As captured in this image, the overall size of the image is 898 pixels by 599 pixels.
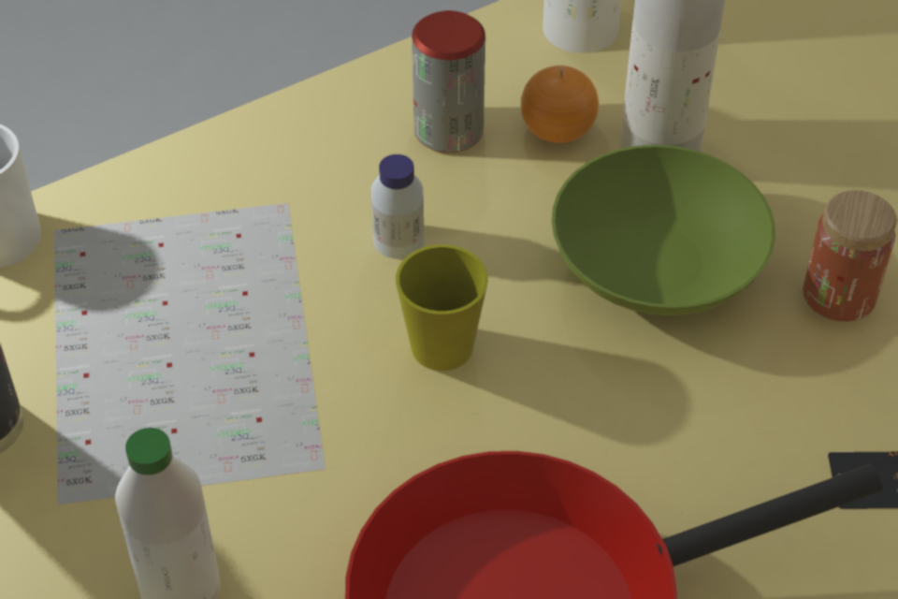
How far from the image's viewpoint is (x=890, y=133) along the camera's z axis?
1587mm

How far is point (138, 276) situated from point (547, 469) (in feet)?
1.370

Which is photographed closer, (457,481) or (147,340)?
(457,481)

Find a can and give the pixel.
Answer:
[448, 80]

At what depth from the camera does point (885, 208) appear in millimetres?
1378

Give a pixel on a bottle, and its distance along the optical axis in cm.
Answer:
(166, 521), 114.5 cm

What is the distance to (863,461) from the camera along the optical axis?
1340 mm

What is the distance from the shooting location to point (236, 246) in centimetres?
149.2

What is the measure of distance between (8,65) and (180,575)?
1751mm

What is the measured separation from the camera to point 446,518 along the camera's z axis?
1297 mm

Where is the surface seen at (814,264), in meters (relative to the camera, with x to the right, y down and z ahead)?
(0.306, -0.029, 1.409)

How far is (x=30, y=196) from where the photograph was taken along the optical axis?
146.3cm

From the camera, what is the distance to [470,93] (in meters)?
1.517

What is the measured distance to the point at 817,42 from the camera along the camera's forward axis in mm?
1672

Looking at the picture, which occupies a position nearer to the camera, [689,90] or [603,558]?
[603,558]

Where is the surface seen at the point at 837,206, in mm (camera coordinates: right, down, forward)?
(319, -76, 1380)

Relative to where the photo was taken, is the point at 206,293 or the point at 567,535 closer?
the point at 567,535

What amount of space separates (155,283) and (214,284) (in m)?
0.052

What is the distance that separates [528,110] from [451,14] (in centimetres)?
11.4
